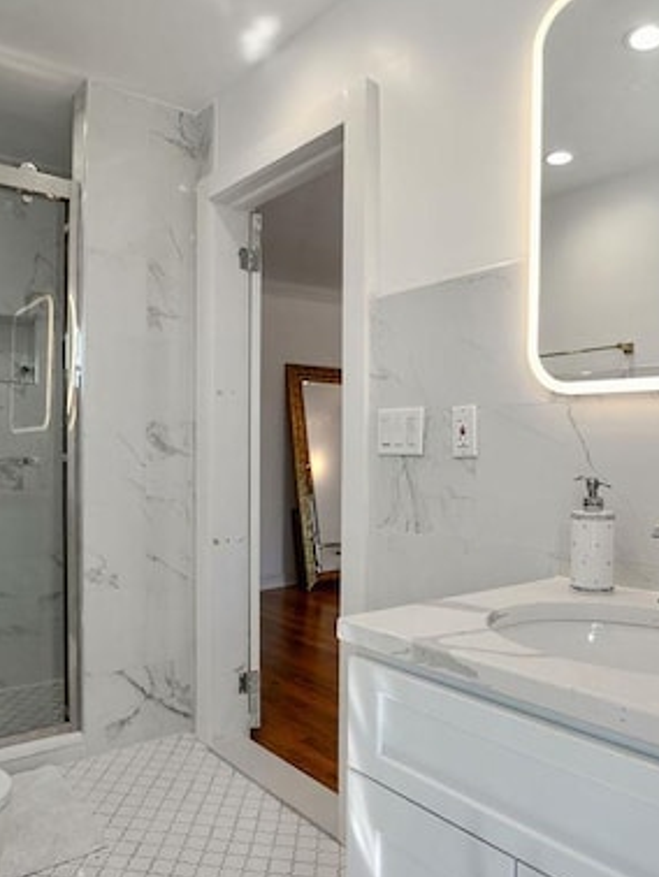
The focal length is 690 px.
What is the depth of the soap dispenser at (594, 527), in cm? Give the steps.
Edges: (594, 476), (591, 593)
True size ≈ 19.9 cm
Size in pixels = √((594 − 591)² + (593 − 476)²) = 117 px
Distance from the camera = focal length × true size ÷ size in pixels = 690 × 19.9 ÷ 117 = 117.4 cm
